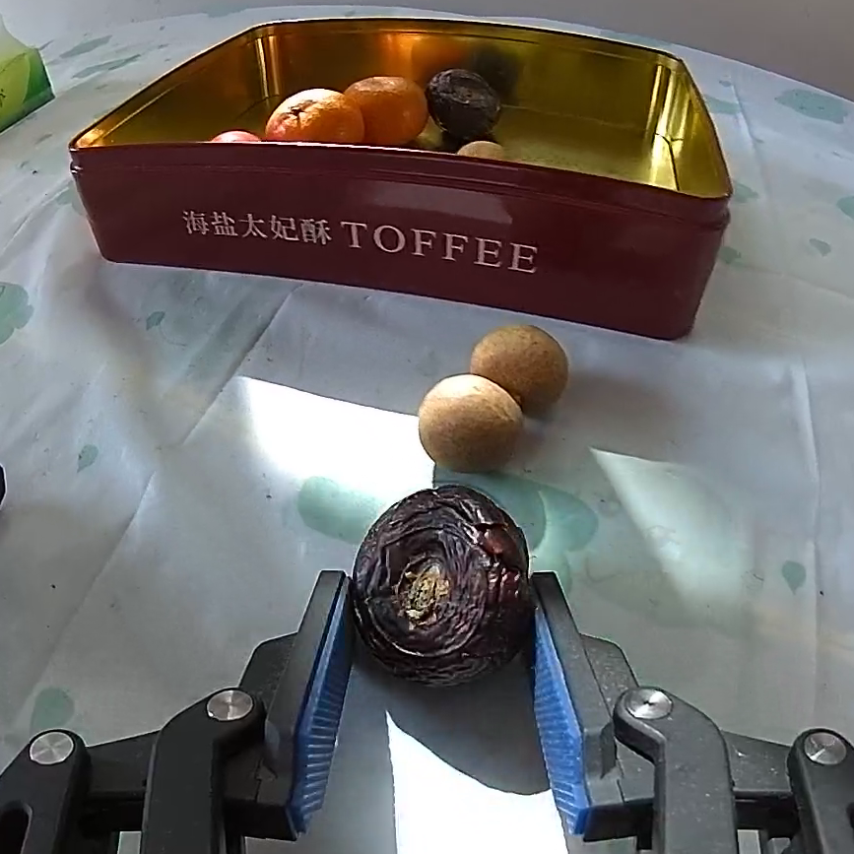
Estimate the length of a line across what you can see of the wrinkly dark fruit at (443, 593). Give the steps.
True span: about 3.7 cm
Edge pixels: (415, 493), (468, 682)
Span in the image = sqrt((468 - 415)^2 + (682 - 493)^2) = 196 px
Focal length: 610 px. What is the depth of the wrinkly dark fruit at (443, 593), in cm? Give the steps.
Depth = focal length * true span / span in the image = 610 * 3.7 / 196 = 11.5 cm
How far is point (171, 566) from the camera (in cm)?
13.3
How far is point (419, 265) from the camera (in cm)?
18.6
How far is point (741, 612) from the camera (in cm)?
12.6
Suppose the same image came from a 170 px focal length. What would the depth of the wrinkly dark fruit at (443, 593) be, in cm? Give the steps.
Depth = focal length * true span / span in the image = 170 * 3.7 / 196 = 3.2 cm
